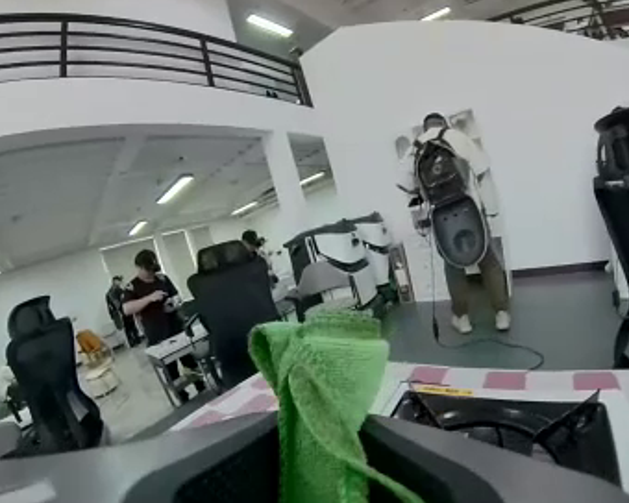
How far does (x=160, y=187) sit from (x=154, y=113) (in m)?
2.510

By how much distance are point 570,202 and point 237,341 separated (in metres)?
3.249

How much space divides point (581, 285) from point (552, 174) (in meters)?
1.121

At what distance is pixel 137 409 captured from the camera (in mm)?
2545

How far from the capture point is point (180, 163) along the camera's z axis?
12.605 ft

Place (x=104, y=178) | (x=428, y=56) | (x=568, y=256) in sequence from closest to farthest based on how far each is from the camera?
(x=568, y=256) < (x=428, y=56) < (x=104, y=178)

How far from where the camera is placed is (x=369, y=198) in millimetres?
3543

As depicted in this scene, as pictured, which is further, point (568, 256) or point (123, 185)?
point (123, 185)

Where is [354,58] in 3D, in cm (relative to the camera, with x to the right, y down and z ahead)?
(49.3, -251.6, 327.5)

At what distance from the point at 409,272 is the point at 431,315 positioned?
1.920 feet

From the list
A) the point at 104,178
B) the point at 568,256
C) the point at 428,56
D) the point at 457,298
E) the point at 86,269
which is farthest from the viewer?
the point at 86,269

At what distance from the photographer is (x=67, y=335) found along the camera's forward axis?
120.7 cm

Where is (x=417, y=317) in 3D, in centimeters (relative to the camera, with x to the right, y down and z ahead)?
(99.2, 62.4, 254.0)

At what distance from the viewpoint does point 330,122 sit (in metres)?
3.750

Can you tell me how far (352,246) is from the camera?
104.58 inches

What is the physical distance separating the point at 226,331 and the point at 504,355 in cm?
176.3

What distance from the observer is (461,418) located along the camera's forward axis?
0.216 meters

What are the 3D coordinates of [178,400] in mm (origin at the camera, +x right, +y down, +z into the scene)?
(-1327, 1406, 2318)

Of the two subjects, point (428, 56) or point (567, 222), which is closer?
point (567, 222)

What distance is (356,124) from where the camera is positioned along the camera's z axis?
3.476 meters

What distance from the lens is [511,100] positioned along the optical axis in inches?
91.00

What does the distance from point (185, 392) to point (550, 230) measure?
4096mm

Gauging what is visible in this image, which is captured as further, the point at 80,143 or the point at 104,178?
the point at 104,178
